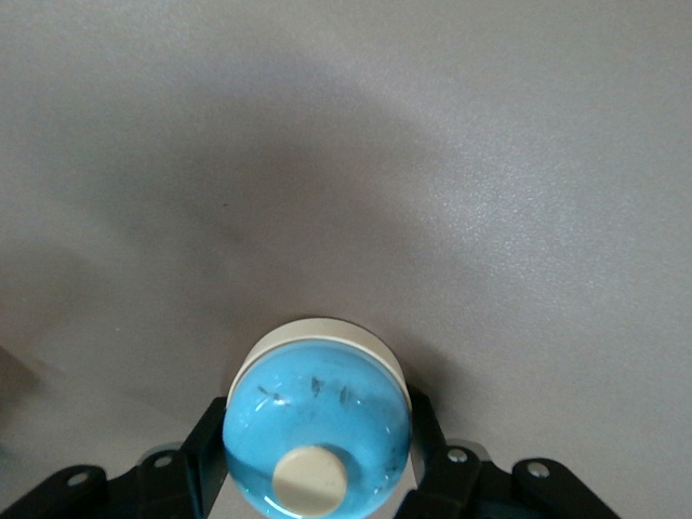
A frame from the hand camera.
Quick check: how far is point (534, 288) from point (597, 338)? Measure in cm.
2.9 centimeters
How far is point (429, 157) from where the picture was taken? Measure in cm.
12.9 centimeters
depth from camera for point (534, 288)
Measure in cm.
13.6 centimeters
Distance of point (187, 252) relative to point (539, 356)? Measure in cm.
12.3 centimeters
